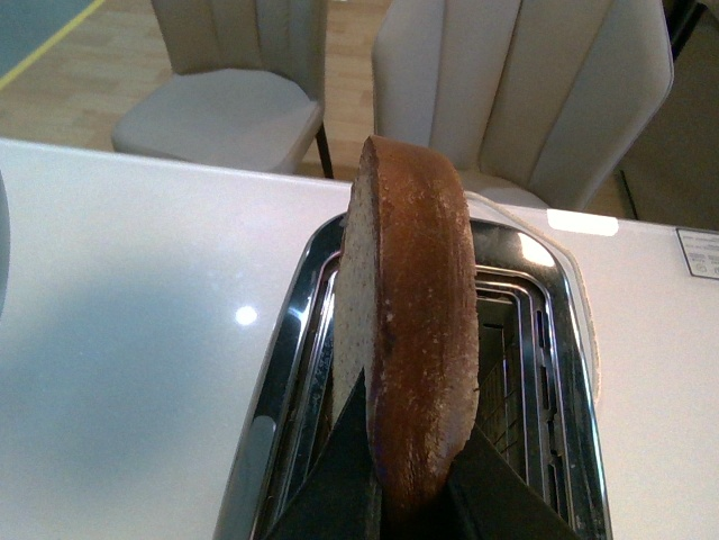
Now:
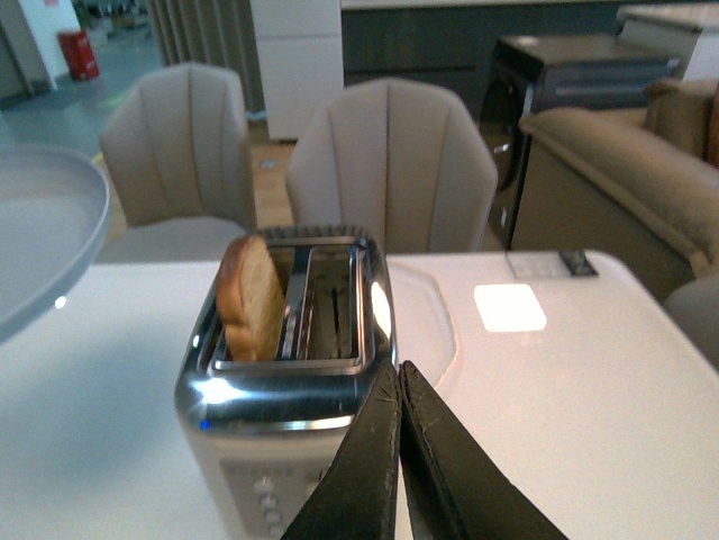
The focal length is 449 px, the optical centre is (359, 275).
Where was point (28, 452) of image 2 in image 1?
[30, 442]
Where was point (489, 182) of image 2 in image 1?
[654, 95]
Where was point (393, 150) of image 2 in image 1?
[526, 23]
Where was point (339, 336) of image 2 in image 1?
hidden
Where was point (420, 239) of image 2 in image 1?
[529, 151]
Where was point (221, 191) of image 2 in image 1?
[285, 43]
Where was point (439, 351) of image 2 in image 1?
hidden
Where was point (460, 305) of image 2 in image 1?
[602, 307]
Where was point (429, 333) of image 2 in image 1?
hidden
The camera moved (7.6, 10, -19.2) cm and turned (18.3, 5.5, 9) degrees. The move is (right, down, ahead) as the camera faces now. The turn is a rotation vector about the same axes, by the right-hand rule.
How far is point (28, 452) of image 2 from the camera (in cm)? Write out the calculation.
In image 1: (30, 442)
Lens distortion: small
With the camera's turn undone = (30, 442) rotated by (-18.3, -5.5, -9) degrees = (-79, 739)
Disparity in y = 739 - 452 = 287 px
Pixels from centre = 739 - 275 = 464 px
Depth = (focal length * move down - pixels from centre * move ahead) / disparity = (449 * 10 - 464 * (-19.2)) / 287 = (4490 - (-8908.8)) / 287 = 13398.8 / 287 = 46.7 cm
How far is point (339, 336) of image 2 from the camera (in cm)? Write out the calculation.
In image 1: hidden, so can't triangulate
Estimated depth ≈ 47.0 cm
